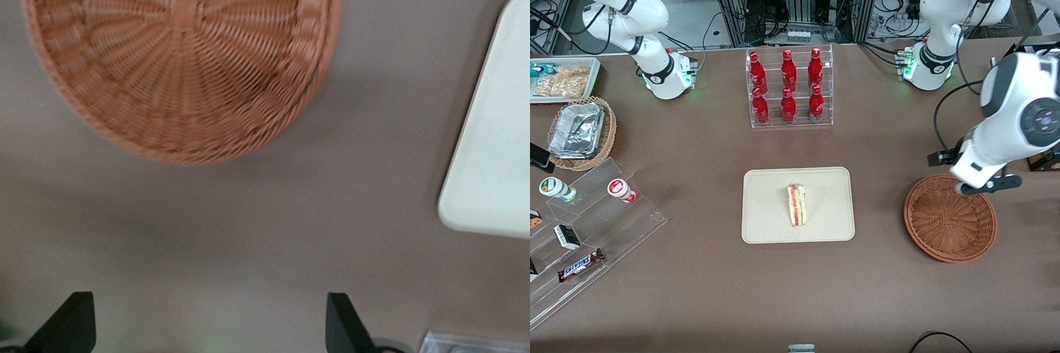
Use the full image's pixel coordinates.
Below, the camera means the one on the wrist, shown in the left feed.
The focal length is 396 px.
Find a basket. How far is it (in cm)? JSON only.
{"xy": [179, 35], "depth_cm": 40.8}
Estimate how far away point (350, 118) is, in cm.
44.0
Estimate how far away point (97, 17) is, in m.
0.406
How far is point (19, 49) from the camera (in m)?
0.439
